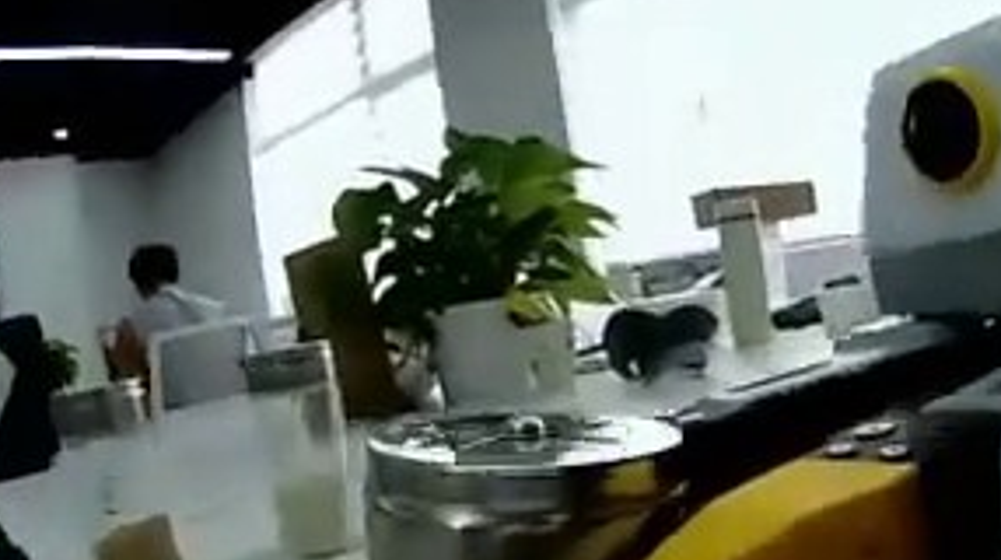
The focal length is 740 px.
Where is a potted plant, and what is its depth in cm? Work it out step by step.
Location: (470, 253)
Opposite edges: (384, 317), (600, 209)
Span in pixels = √((600 - 384)² + (317 - 209)²) = 241 px
Actual span ≈ 31.8 cm
Distance = focal length · actual span / span in pixels = 740 · 31.8 / 241 = 97.6 cm
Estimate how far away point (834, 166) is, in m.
2.152
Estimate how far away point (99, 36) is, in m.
3.466
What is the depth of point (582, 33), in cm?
264.0
